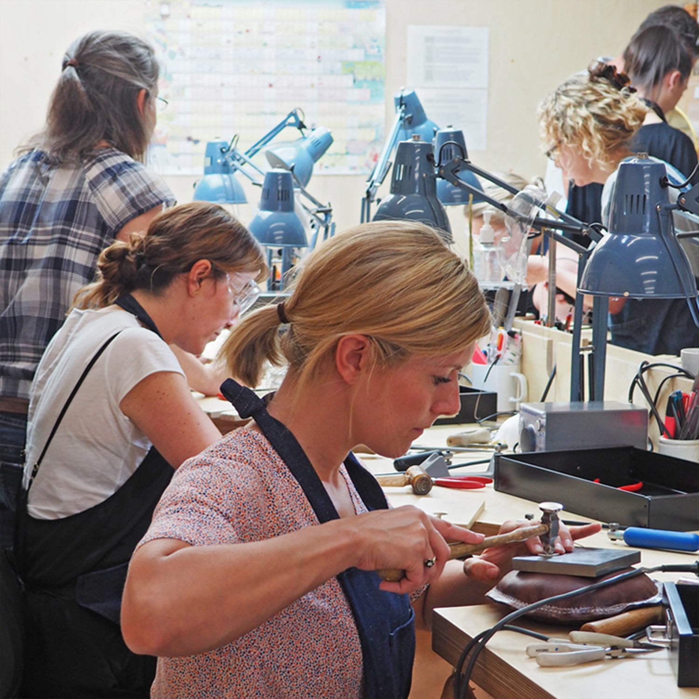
**Question:** In this image, which is closer: the pliers near (586, 649) or the grey machine box near (581, 426)?
(A) the pliers
(B) the grey machine box
**Answer:** A

**Question:** What's your best estimate of how long the leather sandbag is?
(A) 0.3 meters
(B) 0.2 meters
**Answer:** B

**Question:** Can you estimate how long the grey machine box near (581, 426) is?
(A) 0.2 meters
(B) 0.3 meters
**Answer:** A

**Question:** Roughly how far is the grey machine box near (581, 426) from the jeweller's hammer near (500, 539) in the actual scene?
(A) 0.3 meters
(B) 0.5 meters
**Answer:** B

